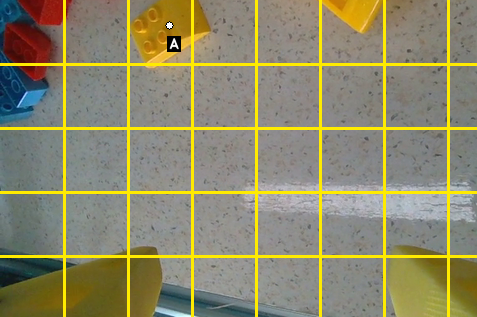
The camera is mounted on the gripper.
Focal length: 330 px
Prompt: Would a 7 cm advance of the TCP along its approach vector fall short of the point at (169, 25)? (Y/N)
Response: Y

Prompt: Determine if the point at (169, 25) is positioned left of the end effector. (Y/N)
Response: Y

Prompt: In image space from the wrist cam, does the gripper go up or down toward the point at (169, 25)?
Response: up

